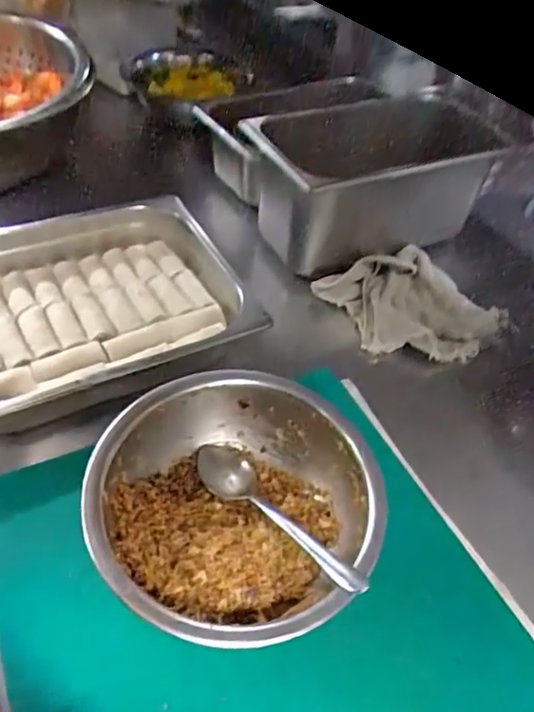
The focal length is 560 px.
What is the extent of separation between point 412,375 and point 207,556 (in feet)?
1.158

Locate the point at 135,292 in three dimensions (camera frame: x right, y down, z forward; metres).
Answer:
(-0.149, -0.071, 0.632)

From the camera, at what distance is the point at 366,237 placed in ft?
2.388

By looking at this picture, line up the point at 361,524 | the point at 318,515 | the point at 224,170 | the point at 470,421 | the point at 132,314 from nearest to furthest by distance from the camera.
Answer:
the point at 361,524, the point at 318,515, the point at 132,314, the point at 470,421, the point at 224,170

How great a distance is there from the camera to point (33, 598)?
44.3 cm

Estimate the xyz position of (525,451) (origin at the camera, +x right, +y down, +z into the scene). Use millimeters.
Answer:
(331, 122, 715)

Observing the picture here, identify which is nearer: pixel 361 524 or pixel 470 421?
pixel 361 524

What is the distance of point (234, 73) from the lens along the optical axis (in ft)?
3.163

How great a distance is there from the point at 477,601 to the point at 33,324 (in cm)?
49.5

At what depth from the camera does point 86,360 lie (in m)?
0.562

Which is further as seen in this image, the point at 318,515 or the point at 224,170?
the point at 224,170

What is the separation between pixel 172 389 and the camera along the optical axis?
1.526 feet

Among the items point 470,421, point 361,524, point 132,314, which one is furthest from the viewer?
point 470,421

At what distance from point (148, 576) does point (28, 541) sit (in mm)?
125

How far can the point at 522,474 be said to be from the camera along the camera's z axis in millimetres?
720

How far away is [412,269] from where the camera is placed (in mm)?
726

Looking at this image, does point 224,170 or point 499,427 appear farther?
point 224,170

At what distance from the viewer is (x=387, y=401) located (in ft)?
2.242

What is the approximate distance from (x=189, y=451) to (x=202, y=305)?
197mm

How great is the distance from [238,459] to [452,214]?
48.6 cm

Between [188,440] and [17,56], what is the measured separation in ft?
2.480

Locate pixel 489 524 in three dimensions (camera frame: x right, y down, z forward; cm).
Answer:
(28.9, 21.9, 72.6)

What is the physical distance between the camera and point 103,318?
1.989 feet
